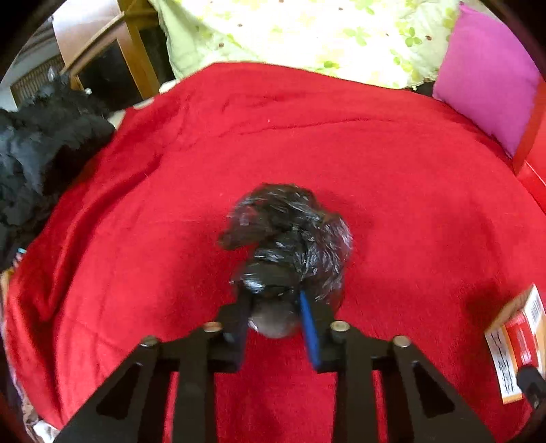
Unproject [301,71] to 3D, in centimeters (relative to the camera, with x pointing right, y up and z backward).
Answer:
(6.7, 38.3, -38.0)

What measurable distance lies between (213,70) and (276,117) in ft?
0.691

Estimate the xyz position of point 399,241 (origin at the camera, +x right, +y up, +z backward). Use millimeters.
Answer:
(112, -7, -161)

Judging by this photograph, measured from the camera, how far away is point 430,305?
124 millimetres

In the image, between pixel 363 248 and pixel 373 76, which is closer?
pixel 363 248

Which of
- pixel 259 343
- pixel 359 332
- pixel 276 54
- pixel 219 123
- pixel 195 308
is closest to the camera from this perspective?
pixel 359 332

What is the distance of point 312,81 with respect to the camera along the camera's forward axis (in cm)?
36.5

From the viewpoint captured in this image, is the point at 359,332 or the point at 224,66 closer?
the point at 359,332

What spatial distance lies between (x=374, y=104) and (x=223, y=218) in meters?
0.342

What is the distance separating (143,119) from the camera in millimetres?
304

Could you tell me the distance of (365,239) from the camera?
0.170 meters

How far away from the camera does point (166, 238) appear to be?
20.8 centimetres

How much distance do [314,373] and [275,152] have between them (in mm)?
244

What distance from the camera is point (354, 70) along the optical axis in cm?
43.8

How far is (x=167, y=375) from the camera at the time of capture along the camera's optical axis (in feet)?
0.205

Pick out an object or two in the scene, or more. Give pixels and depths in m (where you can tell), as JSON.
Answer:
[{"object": "red blanket", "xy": [341, 136], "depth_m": 0.253}, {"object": "black fluffy garment", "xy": [40, 153]}, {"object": "crumpled black plastic bag", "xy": [290, 238], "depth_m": 0.120}, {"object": "pink pillow", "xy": [487, 75]}]

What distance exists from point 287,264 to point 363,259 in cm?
8.3

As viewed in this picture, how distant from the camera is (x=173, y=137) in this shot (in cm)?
32.4
